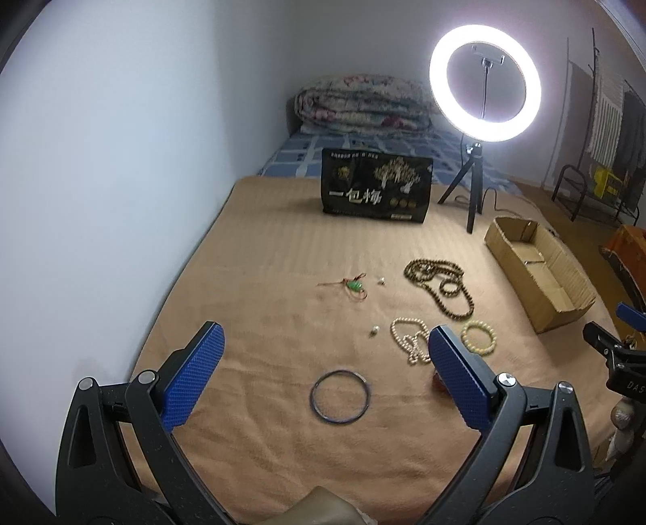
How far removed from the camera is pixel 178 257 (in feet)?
1.396

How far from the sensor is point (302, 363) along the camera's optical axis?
11.59 inches

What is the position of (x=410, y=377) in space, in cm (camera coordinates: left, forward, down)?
(-10.9, 27.3, 15.5)

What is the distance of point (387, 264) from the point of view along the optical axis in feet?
1.401

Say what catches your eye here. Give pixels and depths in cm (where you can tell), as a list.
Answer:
- cream bead bracelet [478,337]
- tan blanket [263,250]: 45.8 cm
- long brown bead necklace [440,282]
- white pearl strand [409,338]
- thin metal bangle [339,397]

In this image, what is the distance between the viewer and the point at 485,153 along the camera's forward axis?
1539 millimetres

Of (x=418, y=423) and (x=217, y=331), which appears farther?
(x=418, y=423)

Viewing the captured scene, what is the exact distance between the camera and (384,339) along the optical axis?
318mm

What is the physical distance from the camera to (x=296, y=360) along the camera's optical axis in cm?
29.8

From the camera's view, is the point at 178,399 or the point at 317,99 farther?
the point at 317,99

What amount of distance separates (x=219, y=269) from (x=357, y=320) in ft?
0.843

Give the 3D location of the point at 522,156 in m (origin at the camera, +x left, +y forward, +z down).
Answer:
(-1.671, 1.466, -0.824)

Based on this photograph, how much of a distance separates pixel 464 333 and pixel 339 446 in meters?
0.231

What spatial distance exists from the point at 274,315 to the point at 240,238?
20.7 cm

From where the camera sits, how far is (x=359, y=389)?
0.268 m

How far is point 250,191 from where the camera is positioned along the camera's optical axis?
63.0cm

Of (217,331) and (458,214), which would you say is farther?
(458,214)

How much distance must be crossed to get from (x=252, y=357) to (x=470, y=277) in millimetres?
383
